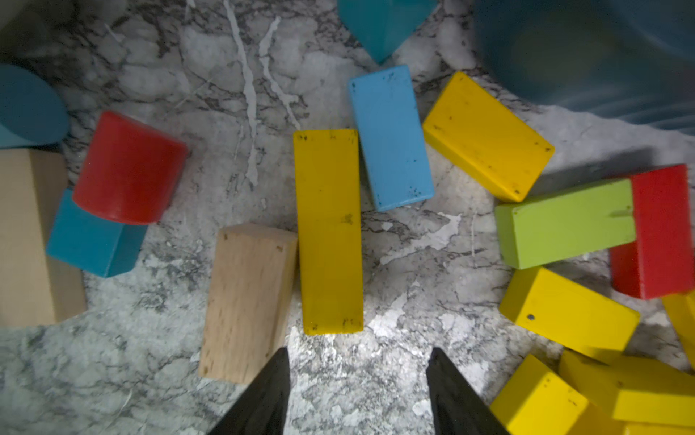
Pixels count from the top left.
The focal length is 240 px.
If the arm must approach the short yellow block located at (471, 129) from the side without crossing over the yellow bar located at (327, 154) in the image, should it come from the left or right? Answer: Right
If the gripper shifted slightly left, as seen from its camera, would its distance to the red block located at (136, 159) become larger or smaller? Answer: Smaller
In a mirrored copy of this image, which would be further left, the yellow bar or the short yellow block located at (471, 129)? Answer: The short yellow block
